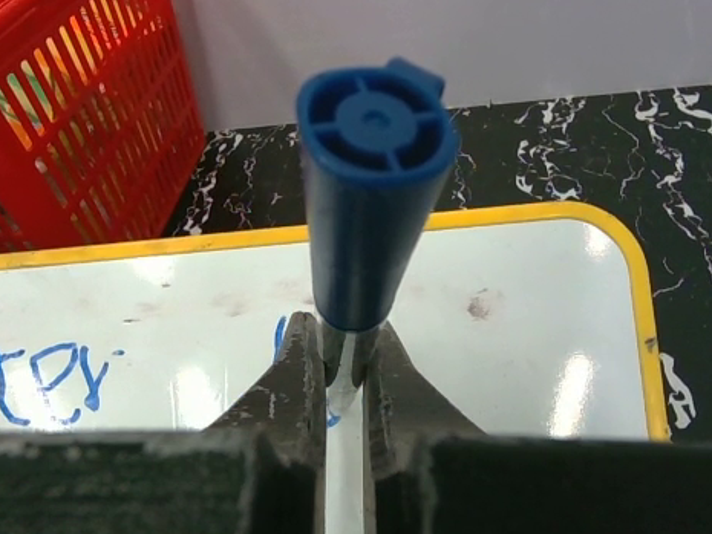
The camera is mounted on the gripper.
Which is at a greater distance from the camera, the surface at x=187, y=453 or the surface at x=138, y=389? My answer is the surface at x=138, y=389.
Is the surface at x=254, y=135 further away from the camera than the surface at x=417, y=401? Yes
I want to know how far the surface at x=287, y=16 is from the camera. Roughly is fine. About 57 cm.
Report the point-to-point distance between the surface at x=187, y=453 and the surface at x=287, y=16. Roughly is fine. Around 60 cm.
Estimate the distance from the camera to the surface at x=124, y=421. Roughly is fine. It's about 20 cm away.
